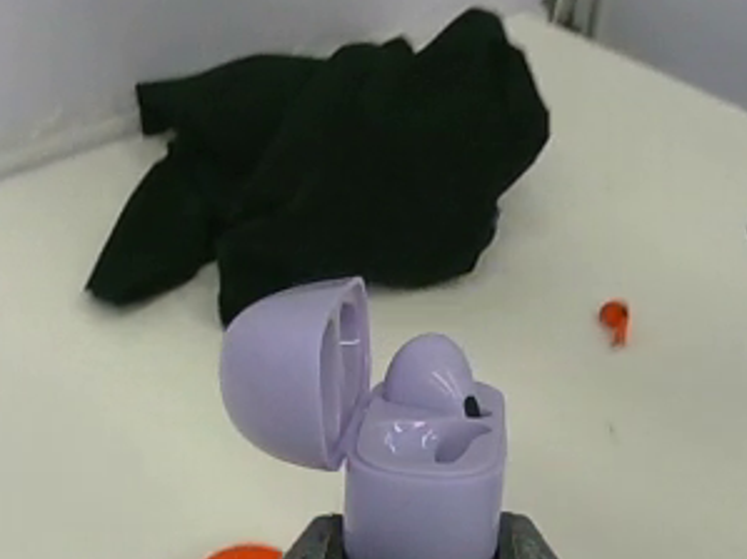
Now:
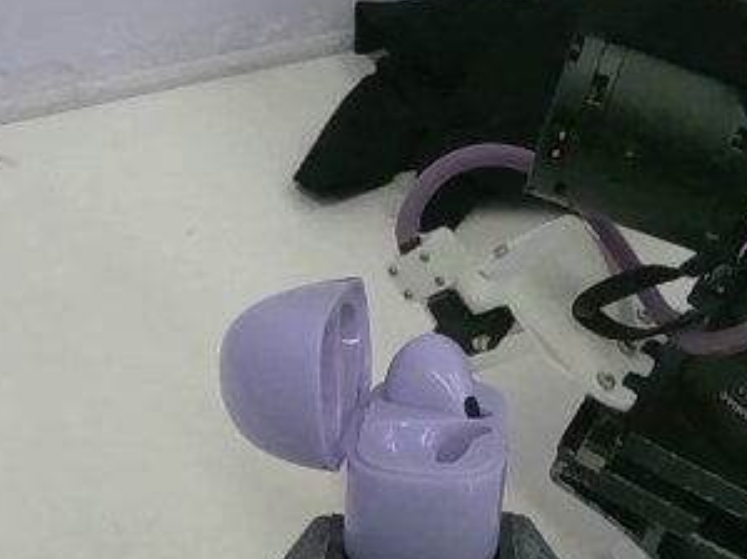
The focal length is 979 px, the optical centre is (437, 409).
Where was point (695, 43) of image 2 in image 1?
moved
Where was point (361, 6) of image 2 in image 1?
[141, 88]
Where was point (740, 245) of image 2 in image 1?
moved
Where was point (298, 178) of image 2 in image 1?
[91, 286]
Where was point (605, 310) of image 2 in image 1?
moved
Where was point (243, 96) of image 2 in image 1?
[22, 199]
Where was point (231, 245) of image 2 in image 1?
[19, 375]
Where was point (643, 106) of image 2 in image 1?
moved
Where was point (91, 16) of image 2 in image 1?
out of view
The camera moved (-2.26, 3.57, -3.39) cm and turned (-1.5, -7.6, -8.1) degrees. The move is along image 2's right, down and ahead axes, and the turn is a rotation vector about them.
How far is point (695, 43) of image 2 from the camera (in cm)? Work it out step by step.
Same point in image 1: it moved, so can't triangulate
Depth ≈ 22.0 cm
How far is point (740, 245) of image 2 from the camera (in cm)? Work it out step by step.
Same point in image 1: it moved, so can't triangulate
Depth ≈ 25.5 cm
